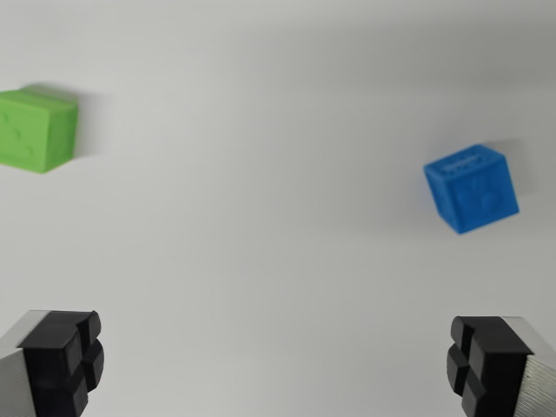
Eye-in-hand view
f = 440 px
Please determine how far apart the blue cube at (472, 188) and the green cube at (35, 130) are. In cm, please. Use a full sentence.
The straight-line distance between the blue cube at (472, 188) and the green cube at (35, 130) is 36.5 centimeters.

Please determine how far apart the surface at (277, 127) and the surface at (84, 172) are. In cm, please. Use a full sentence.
The straight-line distance between the surface at (277, 127) and the surface at (84, 172) is 18.8 centimeters.

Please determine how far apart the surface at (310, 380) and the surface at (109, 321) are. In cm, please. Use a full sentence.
The straight-line distance between the surface at (310, 380) and the surface at (109, 321) is 22.9 centimeters.

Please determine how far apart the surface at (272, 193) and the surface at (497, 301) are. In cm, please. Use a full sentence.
The straight-line distance between the surface at (272, 193) and the surface at (497, 301) is 26.6 centimeters.

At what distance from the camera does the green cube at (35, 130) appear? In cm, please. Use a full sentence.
From the lens, the green cube at (35, 130) is about 35.6 centimeters away.

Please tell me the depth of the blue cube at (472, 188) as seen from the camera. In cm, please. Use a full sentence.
From the lens, the blue cube at (472, 188) is about 37.9 centimeters away.

